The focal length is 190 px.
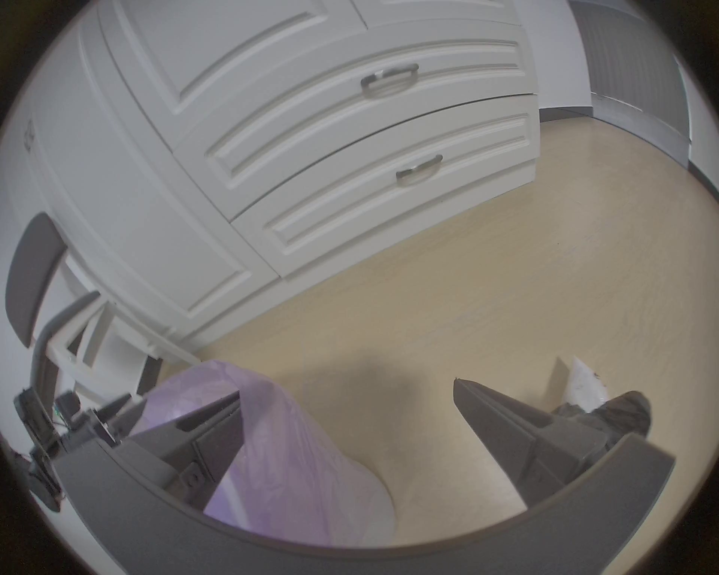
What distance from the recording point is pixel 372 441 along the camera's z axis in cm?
24.6

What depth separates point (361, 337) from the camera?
369 mm

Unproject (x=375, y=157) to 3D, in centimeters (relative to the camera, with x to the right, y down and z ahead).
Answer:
(3.1, -24.8, 32.6)

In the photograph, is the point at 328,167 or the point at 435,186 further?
the point at 435,186

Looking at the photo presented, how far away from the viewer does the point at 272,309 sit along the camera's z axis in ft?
1.797

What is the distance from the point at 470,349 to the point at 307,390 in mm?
304

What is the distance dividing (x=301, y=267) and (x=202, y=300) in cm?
31.5

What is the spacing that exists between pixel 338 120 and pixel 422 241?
322mm

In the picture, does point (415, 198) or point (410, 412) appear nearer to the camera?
point (410, 412)

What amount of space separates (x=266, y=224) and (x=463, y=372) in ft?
1.475

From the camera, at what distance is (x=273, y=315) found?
52.9 cm

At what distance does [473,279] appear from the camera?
1.117 ft

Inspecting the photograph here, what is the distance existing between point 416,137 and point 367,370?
0.444m

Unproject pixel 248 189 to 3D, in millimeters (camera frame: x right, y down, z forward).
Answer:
(-208, -187, 311)

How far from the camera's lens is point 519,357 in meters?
0.227

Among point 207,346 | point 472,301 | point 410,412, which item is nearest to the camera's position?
point 410,412

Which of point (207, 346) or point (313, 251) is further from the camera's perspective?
point (207, 346)

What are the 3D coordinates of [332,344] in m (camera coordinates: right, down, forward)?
(-0.054, 0.114, 0.387)

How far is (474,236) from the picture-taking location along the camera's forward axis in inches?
15.74

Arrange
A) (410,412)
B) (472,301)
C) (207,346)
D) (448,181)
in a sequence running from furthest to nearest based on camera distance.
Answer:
(207,346) → (448,181) → (472,301) → (410,412)

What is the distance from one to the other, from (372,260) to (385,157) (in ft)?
0.800

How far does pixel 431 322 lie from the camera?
0.328m

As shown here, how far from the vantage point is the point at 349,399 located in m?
0.302
